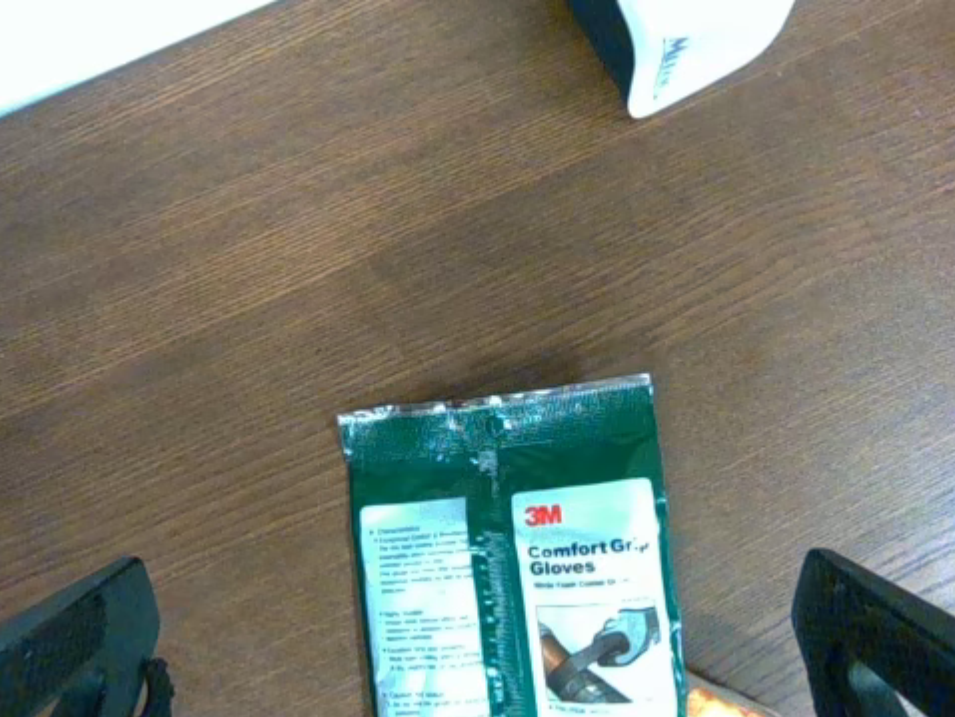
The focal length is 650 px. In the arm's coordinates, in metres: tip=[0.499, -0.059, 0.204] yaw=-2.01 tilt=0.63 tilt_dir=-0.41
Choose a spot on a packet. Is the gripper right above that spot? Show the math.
Packet: pixel (506, 486)
Going straight down, the gripper lands at: (484, 513)
Error right in the picture: about 0.009 m
Error up in the picture: about 0.011 m
Picture right, in the arm's axes = (cos(yaw), sin(yaw)) = (cos(-2.01), sin(-2.01)) = (-0.425, -0.905)
Picture up, in the arm's axes = (-sin(yaw), cos(yaw)) = (0.905, -0.425)
Move = error right * picture right + error up * picture up = 0.009 * (-0.425, -0.905) + 0.011 * (0.905, -0.425) = (0.006, -0.013) m
Target = tip + move = (0.499, -0.059) + (0.006, -0.013) = (0.505, -0.072) m
Length of the move = sqrt(0.006^2 + (-0.013)^2) = 0.014 m
Lined up (within 0.02 m)? 0.014 < 0.02, so yes
